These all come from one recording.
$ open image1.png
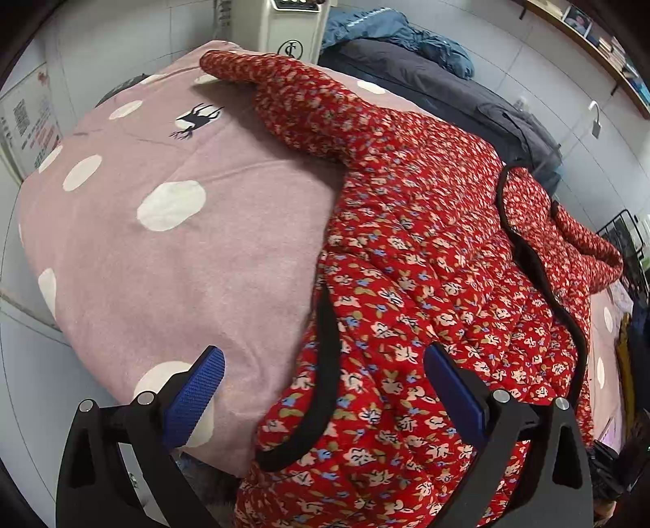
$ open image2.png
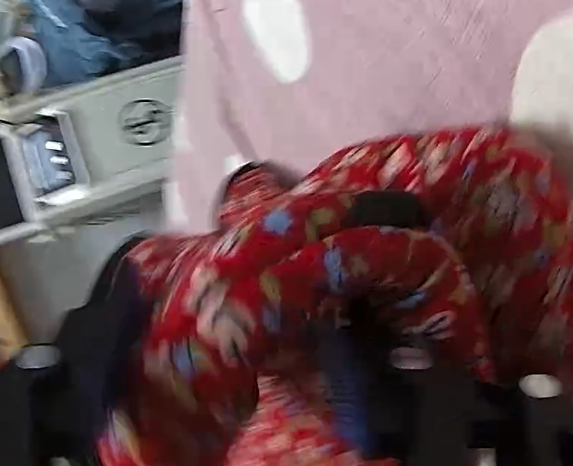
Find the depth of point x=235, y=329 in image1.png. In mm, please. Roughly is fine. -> Roughly 181 mm.
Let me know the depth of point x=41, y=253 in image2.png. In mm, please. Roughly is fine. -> Roughly 1506 mm.
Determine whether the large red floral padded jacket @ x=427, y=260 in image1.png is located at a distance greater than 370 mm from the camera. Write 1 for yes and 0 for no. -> 0
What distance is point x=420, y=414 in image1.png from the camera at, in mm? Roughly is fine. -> Roughly 113 mm.
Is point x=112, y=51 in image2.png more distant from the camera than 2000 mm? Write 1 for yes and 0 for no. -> 0
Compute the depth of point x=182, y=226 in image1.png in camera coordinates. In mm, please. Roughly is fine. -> Roughly 208 mm.
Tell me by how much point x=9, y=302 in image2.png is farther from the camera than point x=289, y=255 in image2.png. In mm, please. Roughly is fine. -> Roughly 1298 mm.
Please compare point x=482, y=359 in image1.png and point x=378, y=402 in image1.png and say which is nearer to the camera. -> Point x=378, y=402 in image1.png.
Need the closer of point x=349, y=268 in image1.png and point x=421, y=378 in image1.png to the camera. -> Point x=421, y=378 in image1.png.
